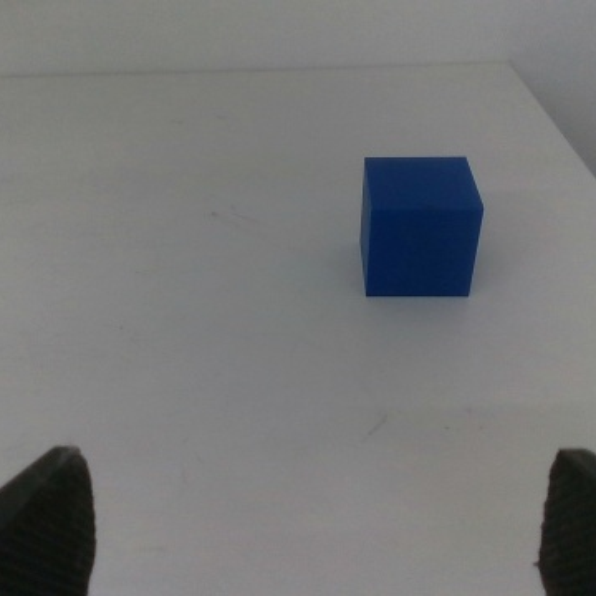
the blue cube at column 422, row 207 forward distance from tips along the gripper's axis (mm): 233
